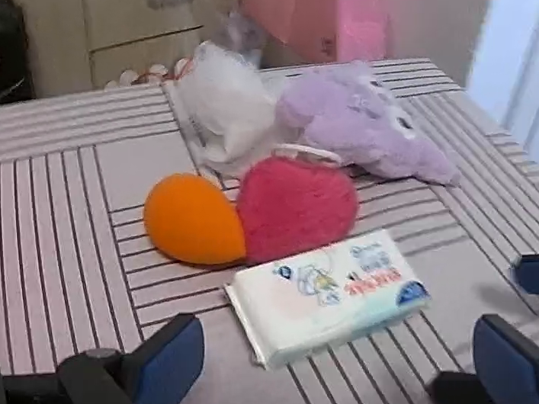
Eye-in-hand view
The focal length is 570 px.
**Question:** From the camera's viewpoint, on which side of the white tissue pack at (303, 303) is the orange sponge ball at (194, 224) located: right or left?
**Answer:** Left

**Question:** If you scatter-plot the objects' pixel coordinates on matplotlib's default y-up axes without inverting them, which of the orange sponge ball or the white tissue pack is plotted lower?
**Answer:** The orange sponge ball

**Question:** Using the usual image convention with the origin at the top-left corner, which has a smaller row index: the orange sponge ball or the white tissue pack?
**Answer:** The orange sponge ball

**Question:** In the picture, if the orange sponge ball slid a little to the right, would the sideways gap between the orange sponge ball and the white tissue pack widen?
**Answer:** No

